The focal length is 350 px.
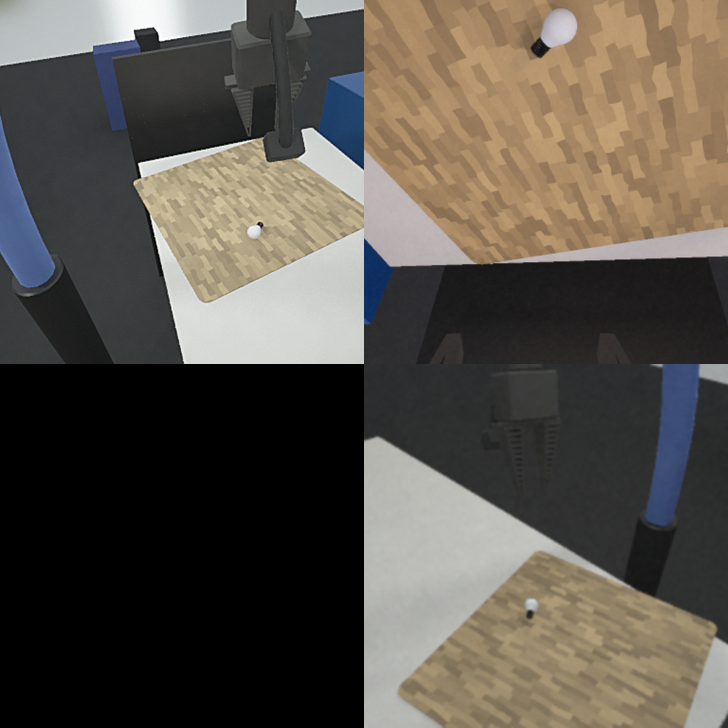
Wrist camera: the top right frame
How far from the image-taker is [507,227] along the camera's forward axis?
447mm

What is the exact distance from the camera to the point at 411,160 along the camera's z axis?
0.372m

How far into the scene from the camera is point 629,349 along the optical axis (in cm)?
57.8

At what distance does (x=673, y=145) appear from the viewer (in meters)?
0.335

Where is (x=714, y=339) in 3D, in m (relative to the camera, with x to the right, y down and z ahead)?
(0.262, 0.246, 0.567)

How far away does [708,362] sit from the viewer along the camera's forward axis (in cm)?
54.7

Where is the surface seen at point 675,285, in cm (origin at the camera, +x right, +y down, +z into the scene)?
(22.8, 18.4, 63.7)

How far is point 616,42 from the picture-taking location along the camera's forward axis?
10.50 inches

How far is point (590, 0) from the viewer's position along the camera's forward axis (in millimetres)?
246

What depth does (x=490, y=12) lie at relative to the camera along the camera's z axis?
10.05 inches

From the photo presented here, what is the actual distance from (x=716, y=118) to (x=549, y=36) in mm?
167

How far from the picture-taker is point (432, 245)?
0.495 meters

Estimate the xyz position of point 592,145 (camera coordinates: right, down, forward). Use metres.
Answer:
(0.045, -0.035, 0.341)
